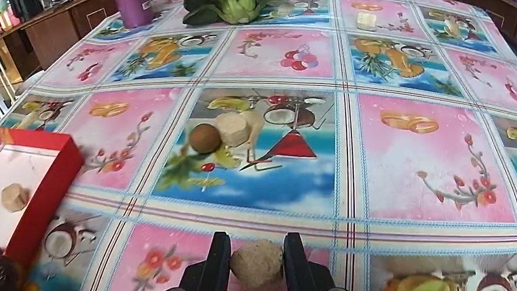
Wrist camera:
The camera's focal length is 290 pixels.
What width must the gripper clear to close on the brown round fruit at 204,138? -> Approx. 2.2 cm.
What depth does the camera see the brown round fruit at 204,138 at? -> Approx. 20.0 cm.
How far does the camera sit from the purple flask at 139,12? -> Approx. 43.2 cm.
